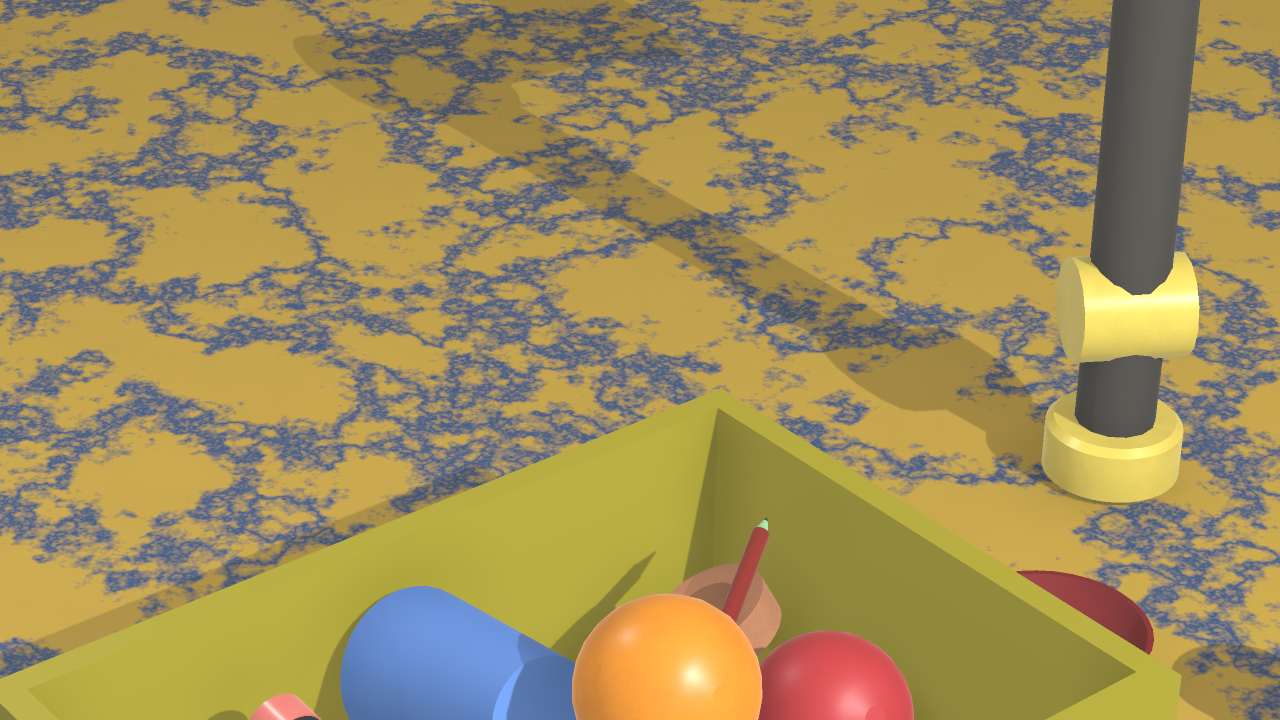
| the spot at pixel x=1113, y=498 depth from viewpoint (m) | 1.59 |
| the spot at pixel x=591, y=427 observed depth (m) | 1.66 |
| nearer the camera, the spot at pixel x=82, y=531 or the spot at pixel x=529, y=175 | spot at pixel x=82, y=531 |
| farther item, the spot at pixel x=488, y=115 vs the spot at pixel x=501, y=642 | spot at pixel x=488, y=115 |
